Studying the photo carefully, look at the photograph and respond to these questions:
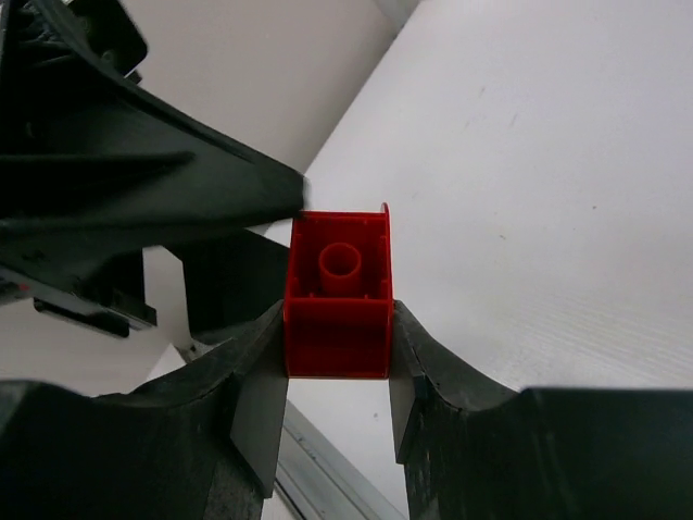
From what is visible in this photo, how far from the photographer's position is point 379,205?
0.54 metres

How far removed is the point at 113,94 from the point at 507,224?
13.21 inches

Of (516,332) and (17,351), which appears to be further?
(17,351)

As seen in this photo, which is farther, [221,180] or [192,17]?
[192,17]

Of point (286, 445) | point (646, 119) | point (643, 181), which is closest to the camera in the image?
point (643, 181)

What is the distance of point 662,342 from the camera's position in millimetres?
256

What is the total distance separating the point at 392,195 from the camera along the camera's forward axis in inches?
20.82

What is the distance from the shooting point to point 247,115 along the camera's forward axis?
0.72m

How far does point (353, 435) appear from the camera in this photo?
1.240ft

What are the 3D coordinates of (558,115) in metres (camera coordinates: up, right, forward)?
(0.142, 0.209, 0.411)

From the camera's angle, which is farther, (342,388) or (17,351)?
(17,351)

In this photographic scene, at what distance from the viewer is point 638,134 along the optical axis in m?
0.34

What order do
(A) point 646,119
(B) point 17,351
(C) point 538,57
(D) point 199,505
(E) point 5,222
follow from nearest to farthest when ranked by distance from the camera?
(D) point 199,505
(E) point 5,222
(A) point 646,119
(C) point 538,57
(B) point 17,351

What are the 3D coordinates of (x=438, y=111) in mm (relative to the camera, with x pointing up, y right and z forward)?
(197, 122, 560)

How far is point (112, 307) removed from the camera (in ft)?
0.54

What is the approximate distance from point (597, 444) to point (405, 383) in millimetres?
60

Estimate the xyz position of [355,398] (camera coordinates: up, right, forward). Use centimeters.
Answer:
(-13.0, 0.9, 39.9)

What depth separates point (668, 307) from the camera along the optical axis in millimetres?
263

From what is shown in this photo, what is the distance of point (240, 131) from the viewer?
0.72 meters

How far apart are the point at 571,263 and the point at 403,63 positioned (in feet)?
1.69

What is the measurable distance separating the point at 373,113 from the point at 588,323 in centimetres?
49.8

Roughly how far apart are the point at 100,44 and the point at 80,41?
3.13 inches

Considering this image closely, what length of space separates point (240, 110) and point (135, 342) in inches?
16.31
